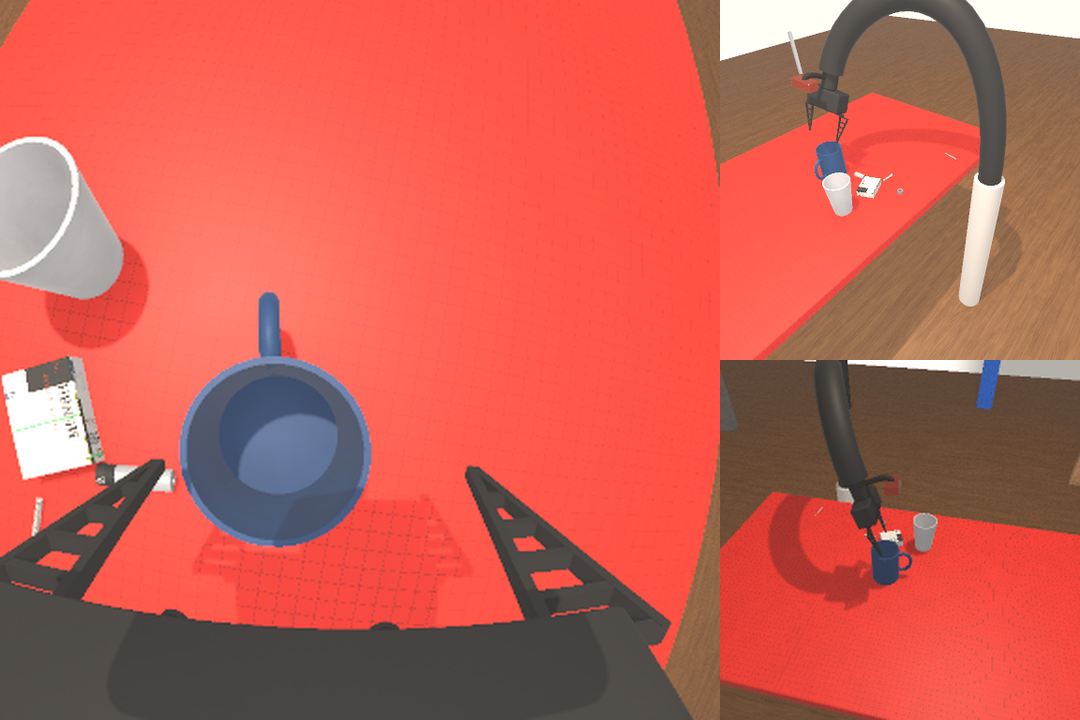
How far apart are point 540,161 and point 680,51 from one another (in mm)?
316

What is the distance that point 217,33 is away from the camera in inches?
12.11

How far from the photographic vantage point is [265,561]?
0.930 ft

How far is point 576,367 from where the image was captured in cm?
32.8

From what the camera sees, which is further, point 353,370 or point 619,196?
point 619,196

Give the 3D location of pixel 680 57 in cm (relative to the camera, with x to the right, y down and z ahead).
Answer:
(37.3, -35.0, 39.2)

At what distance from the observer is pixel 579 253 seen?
337mm

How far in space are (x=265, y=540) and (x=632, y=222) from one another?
36.9 cm

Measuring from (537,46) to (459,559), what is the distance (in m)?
0.44

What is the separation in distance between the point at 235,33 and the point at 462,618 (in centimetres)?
47.2

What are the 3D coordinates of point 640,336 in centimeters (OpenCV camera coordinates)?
(22.5, -1.9, 34.1)

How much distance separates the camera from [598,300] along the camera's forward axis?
337mm

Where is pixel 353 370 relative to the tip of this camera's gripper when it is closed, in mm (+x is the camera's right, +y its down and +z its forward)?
(12, -31, 147)

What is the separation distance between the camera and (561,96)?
0.35m

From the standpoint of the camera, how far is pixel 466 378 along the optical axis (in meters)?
0.31

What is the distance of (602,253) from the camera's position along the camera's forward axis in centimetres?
34.1

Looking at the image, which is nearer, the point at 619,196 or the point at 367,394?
the point at 367,394

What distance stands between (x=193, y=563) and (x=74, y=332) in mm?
169

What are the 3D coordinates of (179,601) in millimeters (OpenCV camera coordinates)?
(-118, 158, 272)

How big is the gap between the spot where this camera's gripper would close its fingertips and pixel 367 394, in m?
0.15

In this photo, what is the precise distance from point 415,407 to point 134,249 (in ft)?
0.69

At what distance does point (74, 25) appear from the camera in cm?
28.9
